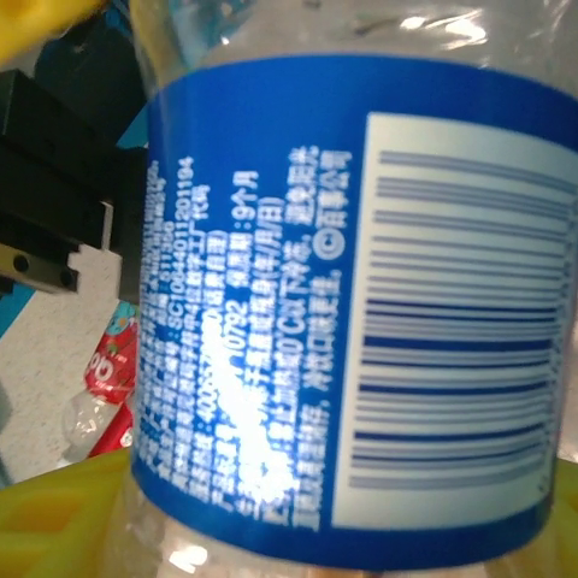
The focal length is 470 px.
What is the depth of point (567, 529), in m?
0.062
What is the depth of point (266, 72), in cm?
5.5
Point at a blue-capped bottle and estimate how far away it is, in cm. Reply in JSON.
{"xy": [370, 171], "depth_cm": 5.3}
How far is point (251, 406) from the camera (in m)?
0.056
